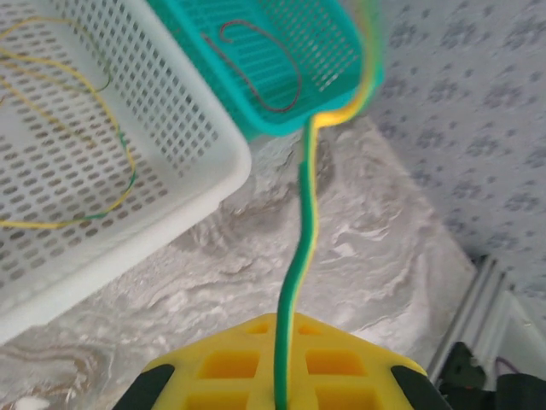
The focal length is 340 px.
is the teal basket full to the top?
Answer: No, it's mostly empty.
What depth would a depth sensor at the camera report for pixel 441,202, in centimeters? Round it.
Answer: 66 cm
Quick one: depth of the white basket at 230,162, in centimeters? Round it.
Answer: 30 cm
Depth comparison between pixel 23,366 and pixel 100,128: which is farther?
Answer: Pixel 100,128
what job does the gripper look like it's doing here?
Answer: sorting wires into baskets
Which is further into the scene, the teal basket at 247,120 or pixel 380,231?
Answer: Pixel 380,231
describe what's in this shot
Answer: A yellow gripper with a green and yellow wire in front of it, near a white basket holding similar wire and a teal basket with a reddish wire, on a grey marbled surface beside a patterned grey wall or cloth.
